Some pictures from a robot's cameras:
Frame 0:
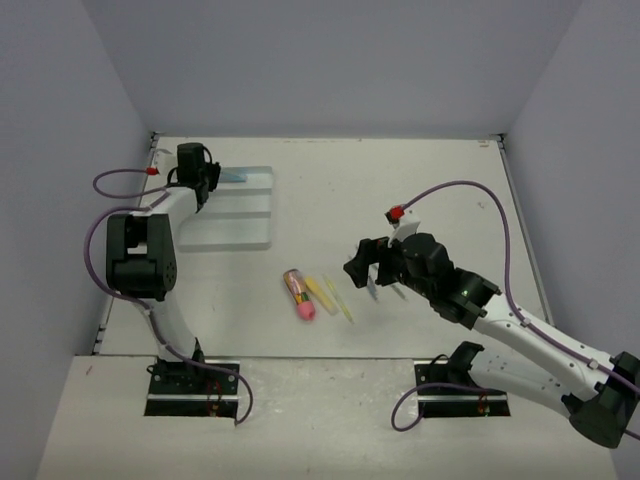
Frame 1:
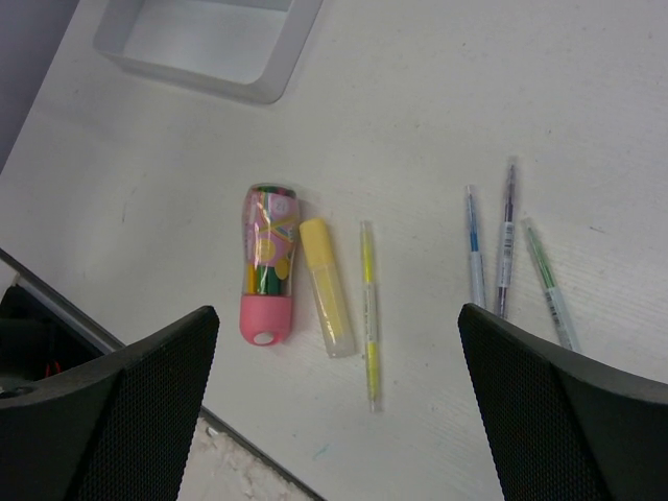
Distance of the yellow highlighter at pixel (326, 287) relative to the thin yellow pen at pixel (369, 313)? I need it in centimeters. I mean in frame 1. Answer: About 4.1 centimetres
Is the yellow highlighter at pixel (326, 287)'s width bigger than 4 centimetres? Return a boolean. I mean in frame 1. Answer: False
